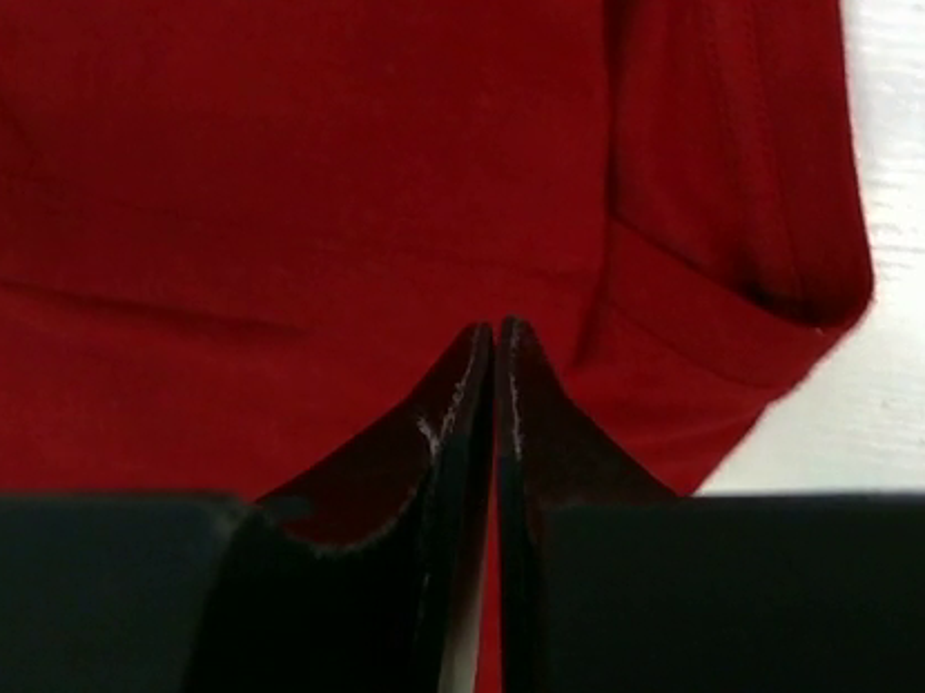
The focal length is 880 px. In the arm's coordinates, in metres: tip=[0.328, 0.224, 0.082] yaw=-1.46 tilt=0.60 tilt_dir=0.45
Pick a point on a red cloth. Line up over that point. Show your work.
Red cloth: pixel (264, 41)
Going straight down, the gripper lands at: (553, 248)
Offset right in the picture ~ -0.063 m
Offset up in the picture ~ 0.044 m
Picture right, in the arm's axes = (cos(yaw), sin(yaw)) = (cos(-1.46), sin(-1.46)) = (0.111, -0.994)
Picture up, in the arm's axes = (-sin(yaw), cos(yaw)) = (0.994, 0.111)
Move = offset right * picture right + offset up * picture up = -0.063 * (0.111, -0.994) + 0.044 * (0.994, 0.111) = (0.037, 0.068) m
Target = tip + move = (0.328, 0.224) + (0.037, 0.068) = (0.365, 0.292) m
Distance to move = sqrt(0.037**2 + 0.068**2) = 0.077 m
Lined up before the move (within 0.02 m)? 0.077 >= 0.02, so no
